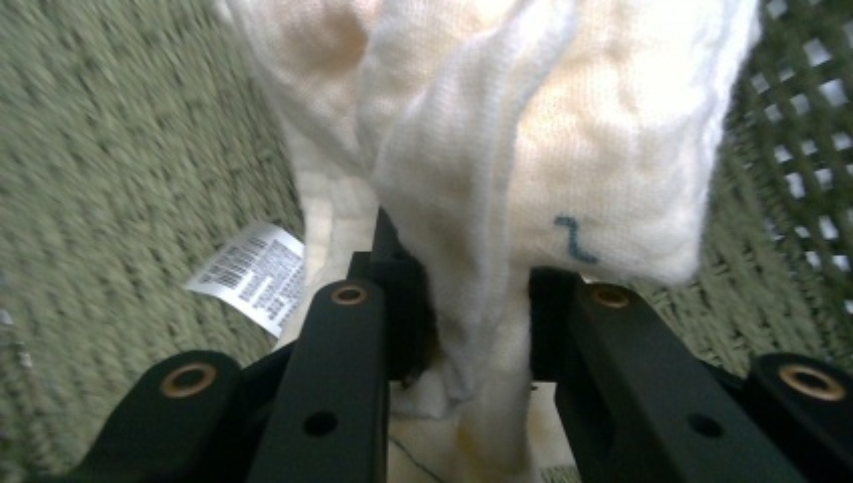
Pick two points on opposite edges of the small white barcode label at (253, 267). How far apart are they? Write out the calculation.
True size ≈ 3.0 cm
Edge pixels: (233, 307), (276, 225)
Apparent size = sqrt((276 - 233)^2 + (307 - 225)^2) = 93 px
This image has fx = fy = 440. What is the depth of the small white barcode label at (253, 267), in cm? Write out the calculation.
Depth = focal length * true size / apparent size = 440 * 3.0 / 93 = 14.2 cm
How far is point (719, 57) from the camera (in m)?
0.080
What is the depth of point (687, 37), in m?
0.072
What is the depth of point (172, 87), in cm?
14.2
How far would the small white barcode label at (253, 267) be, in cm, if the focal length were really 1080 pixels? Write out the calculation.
Depth = focal length * true size / apparent size = 1080 * 3.0 / 93 = 34.8 cm
